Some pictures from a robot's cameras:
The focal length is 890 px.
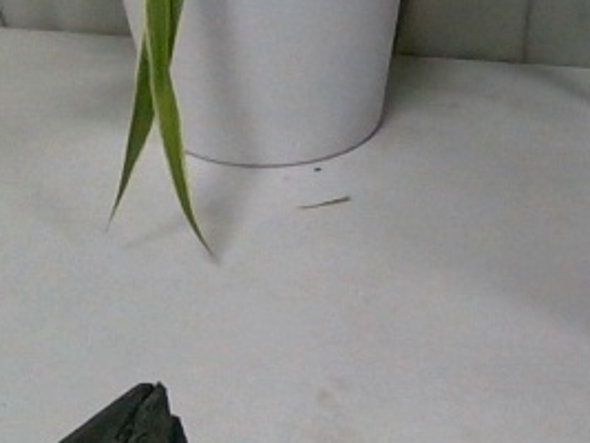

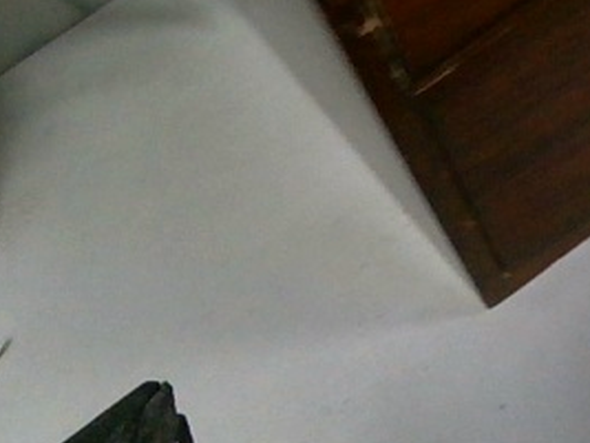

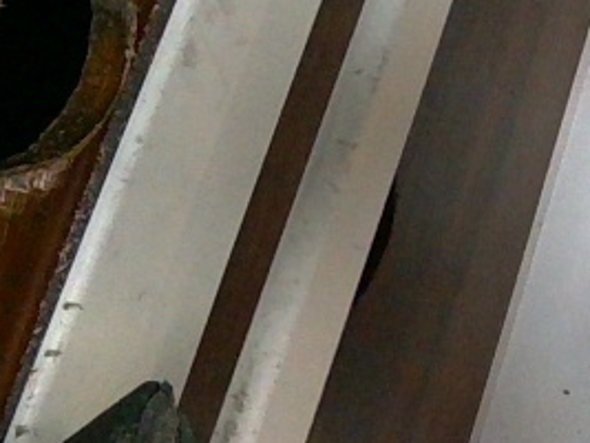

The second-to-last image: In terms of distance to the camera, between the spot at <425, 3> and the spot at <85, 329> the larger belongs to the spot at <85, 329>.
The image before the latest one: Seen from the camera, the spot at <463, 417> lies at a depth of 12.2 in.
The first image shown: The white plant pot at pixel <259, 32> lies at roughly 18.4 in from the camera.
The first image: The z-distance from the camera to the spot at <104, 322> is 16.2 in.
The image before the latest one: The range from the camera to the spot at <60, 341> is 17.0 in.
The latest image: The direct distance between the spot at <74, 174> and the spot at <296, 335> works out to 1.5 in.
